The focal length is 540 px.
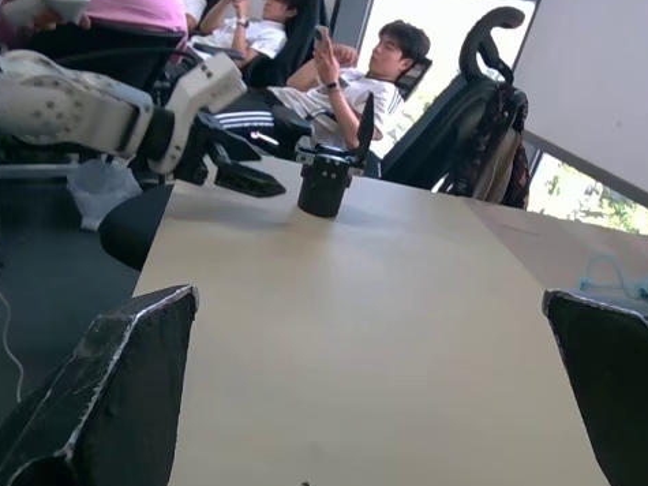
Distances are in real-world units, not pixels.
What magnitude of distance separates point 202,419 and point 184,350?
194 mm

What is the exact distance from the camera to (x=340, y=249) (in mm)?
513

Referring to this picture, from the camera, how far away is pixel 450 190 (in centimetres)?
105.9

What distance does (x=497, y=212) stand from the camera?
0.76 m

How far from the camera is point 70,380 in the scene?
0.07 metres

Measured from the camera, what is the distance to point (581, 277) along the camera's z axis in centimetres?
59.7

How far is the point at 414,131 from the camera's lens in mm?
1080

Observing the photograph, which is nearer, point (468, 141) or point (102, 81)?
point (102, 81)

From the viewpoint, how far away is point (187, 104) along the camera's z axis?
0.45 metres

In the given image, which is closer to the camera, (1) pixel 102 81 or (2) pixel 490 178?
(1) pixel 102 81

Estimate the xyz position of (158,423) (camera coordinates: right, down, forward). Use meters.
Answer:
(-0.025, 0.027, 0.080)

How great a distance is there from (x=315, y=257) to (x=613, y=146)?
730 mm

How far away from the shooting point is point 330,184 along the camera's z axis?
55.6 centimetres

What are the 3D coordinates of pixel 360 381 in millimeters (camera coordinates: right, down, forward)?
(23, 87, 333)

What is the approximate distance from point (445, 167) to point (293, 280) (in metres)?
0.69

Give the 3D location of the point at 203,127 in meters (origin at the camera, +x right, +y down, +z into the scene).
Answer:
(-0.103, -0.099, 0.460)

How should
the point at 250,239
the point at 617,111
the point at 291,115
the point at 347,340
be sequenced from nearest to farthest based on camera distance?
the point at 347,340 → the point at 250,239 → the point at 617,111 → the point at 291,115

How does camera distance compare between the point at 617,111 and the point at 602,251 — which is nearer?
the point at 602,251

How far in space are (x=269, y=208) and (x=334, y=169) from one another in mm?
79

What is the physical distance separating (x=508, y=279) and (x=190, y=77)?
364mm

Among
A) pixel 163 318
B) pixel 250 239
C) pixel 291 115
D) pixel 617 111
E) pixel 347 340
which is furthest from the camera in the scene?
pixel 291 115

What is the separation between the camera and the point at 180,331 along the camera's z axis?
93mm

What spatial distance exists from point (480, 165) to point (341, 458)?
85.7cm
